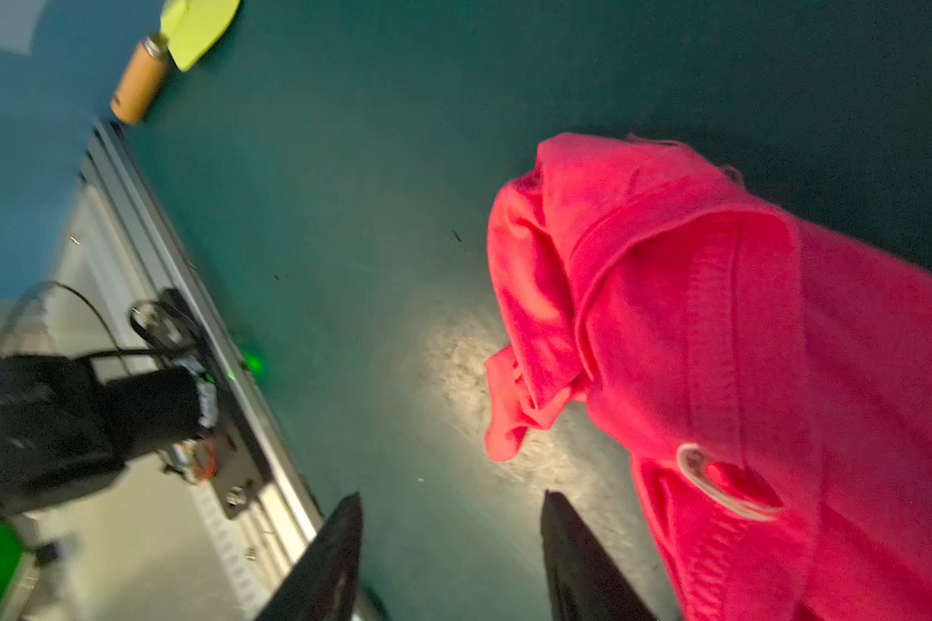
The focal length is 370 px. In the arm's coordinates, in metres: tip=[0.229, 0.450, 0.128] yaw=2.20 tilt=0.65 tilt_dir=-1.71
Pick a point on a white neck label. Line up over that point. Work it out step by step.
White neck label: pixel (692, 462)
Going straight down, the gripper lands at: (533, 420)
Gap right in the picture: about 0.061 m
Gap up in the picture: about 0.002 m
Picture right, in the arm's axes = (cos(yaw), sin(yaw)) = (cos(2.20), sin(2.20)) = (-0.589, 0.808)
Picture up, in the arm's axes = (-sin(yaw), cos(yaw)) = (-0.808, -0.589)
Move = gap right * picture right + gap up * picture up = 0.061 * (-0.589, 0.808) + 0.002 * (-0.808, -0.589) = (-0.038, 0.048) m
Target = tip + move = (0.229, 0.450) + (-0.038, 0.048) = (0.191, 0.498) m
Distance to move = sqrt((-0.038)^2 + 0.048^2) = 0.061 m
Lined up before the move (within 0.02 m)? 0.061 >= 0.02, so no
